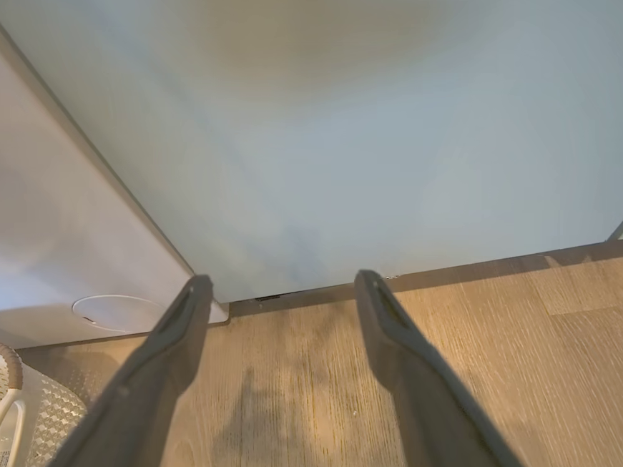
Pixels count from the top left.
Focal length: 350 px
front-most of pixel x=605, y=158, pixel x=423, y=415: Pixel x=423, y=415.
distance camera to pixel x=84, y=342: 19.1 in.
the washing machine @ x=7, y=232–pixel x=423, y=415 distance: 12.9 in.
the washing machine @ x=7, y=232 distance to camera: 10.2 in.
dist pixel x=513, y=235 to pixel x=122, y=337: 20.0 in.
